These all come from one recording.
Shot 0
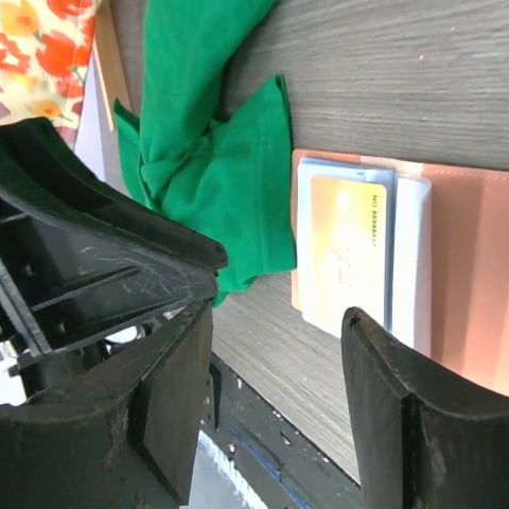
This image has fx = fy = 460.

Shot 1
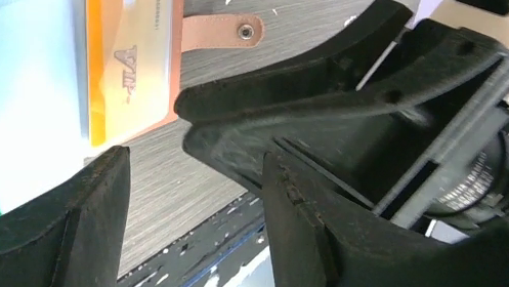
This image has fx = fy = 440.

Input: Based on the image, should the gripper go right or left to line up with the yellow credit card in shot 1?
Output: left
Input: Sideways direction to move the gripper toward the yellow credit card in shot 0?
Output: right
